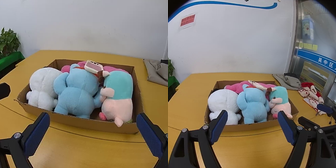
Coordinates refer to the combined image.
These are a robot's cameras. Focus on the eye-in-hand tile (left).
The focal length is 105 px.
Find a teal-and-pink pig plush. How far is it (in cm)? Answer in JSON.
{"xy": [118, 96], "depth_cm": 28.7}
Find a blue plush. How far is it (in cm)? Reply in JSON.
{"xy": [77, 91], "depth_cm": 32.8}
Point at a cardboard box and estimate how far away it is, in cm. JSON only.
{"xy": [77, 121], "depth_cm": 29.0}
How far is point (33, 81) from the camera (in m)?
0.348
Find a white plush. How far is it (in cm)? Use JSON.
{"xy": [43, 84], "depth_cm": 34.2}
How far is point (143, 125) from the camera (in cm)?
9.0
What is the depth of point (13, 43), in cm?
93.5
